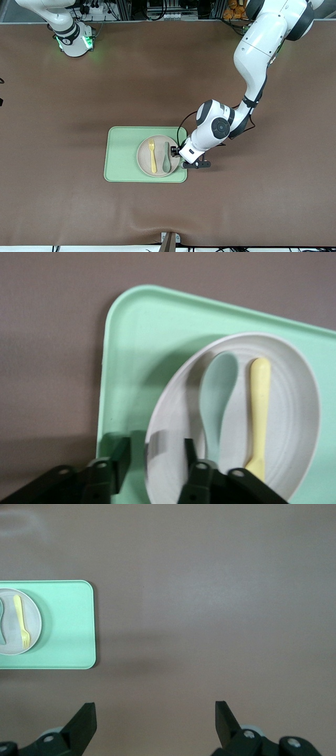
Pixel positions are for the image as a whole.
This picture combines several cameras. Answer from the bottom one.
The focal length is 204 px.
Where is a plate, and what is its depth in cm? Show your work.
Location: (34, 617)
Edge pixels: (20, 592), (20, 653)
Size in the image = 653 - 592 = 61 px
Physical size: about 18.4 cm
Depth = focal length * physical size / size in the image = 204 * 18.4 / 61 = 61.5 cm
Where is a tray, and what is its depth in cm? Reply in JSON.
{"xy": [69, 624], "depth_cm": 60.6}
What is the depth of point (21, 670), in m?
0.628
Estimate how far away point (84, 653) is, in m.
0.612
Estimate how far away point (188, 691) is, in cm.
61.9
